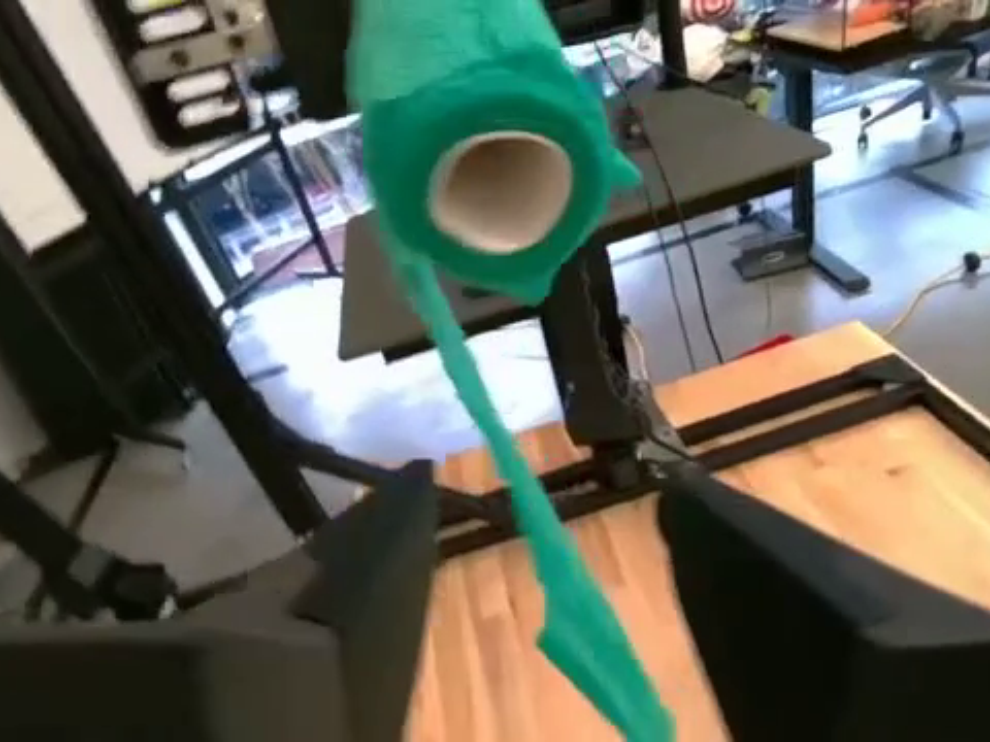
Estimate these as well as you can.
### Camera distance of the green fabric near x=458, y=73? No need to be exact. Reply in plain English.
Somewhere near 3 inches.

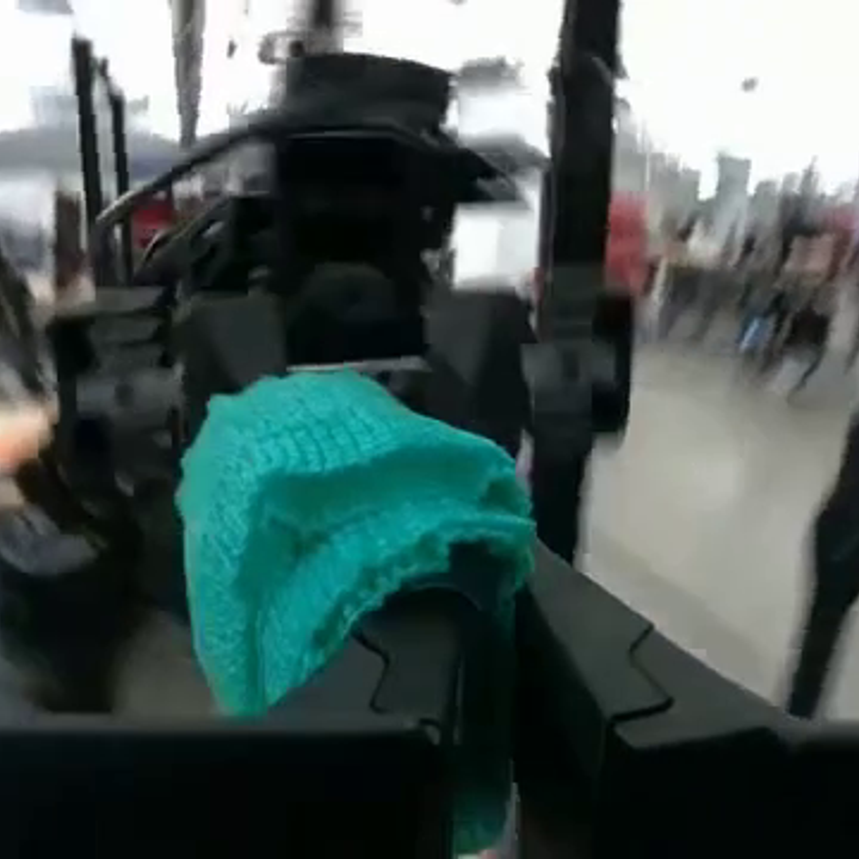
### Camera distance of the green fabric near x=340, y=487? No need to be exact. Reply in plain English.
Somewhere near 4 inches.

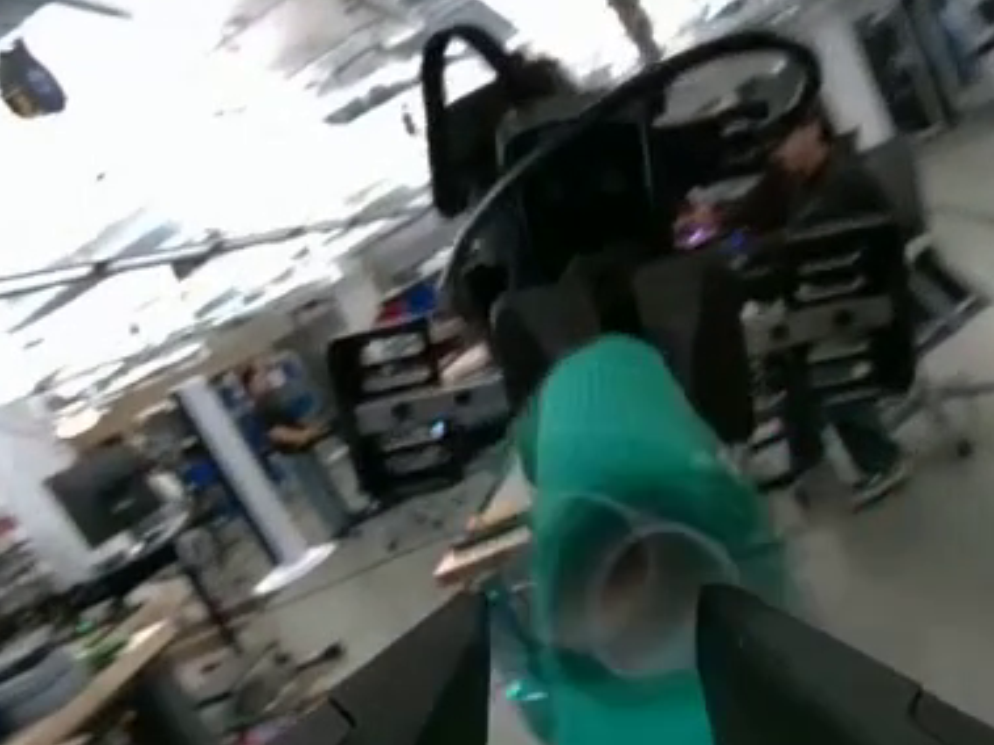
### Camera distance of the green fabric near x=617, y=444? No need to be exact. Reply in plain English.
Somewhere near 5 inches.

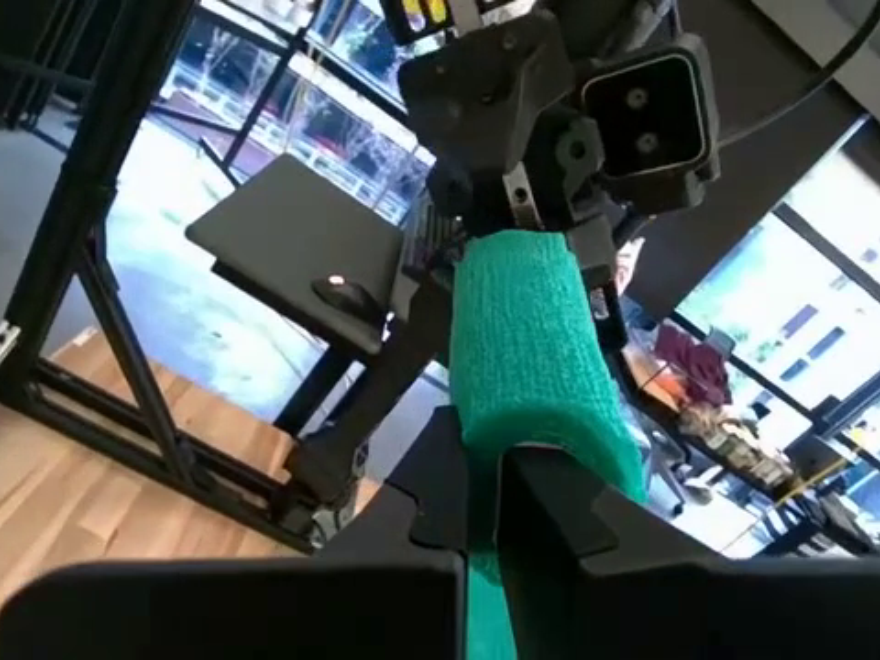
### Camera distance of the green fabric near x=534, y=395? No need to be exact. Reply in plain English.
Somewhere near 4 inches.

